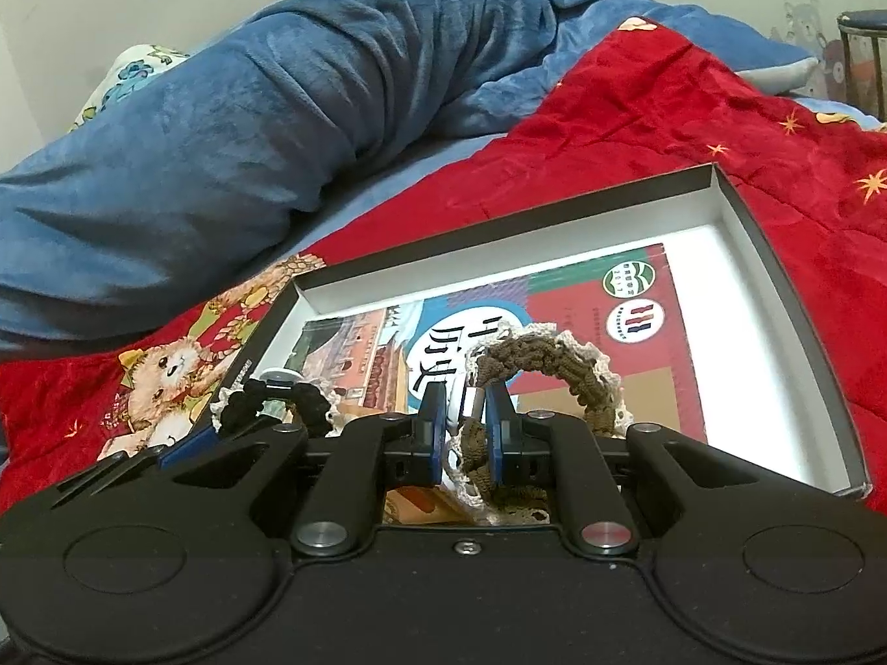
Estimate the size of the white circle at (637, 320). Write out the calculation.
True size ≈ 3.1 cm
Edges: (606, 328), (665, 314)
Size in pixels = √((665 - 606)² + (328 - 314)²) = 61 px
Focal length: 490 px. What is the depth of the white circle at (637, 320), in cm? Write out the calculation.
Depth = focal length × true size / size in pixels = 490 × 3.1 / 61 = 24.9 cm
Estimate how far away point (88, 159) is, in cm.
44.6
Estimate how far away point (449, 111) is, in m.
0.69
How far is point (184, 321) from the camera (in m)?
0.48
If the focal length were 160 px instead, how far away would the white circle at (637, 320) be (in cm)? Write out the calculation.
Depth = focal length × true size / size in pixels = 160 × 3.1 / 61 = 8.1 cm
